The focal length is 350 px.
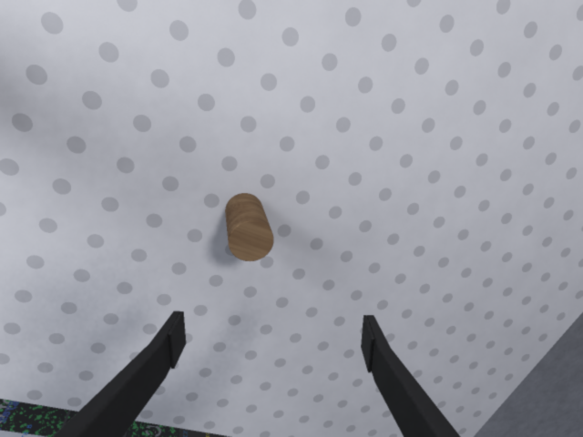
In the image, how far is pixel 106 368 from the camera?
1.224 ft

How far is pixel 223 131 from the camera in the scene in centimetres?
30.4

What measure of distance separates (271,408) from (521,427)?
1.90m

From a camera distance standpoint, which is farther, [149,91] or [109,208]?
[109,208]

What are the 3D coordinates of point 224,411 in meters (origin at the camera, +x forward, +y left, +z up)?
(0.432, 0.081, -0.234)

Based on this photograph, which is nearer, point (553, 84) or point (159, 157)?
point (159, 157)

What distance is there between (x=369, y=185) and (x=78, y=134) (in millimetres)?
259

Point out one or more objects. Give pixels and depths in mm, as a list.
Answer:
- cylinder (248, 228): 271 mm

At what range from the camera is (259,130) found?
310 mm

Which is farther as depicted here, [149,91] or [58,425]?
[58,425]

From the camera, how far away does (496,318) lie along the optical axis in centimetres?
46.7

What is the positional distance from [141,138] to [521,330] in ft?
1.73

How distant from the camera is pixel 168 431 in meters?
0.66

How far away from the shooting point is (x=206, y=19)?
0.884 ft

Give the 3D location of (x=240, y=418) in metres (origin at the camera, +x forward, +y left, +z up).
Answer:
(0.443, 0.063, -0.249)

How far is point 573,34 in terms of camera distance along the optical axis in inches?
13.19

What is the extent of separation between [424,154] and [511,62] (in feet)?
0.37

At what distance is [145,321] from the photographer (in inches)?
14.21
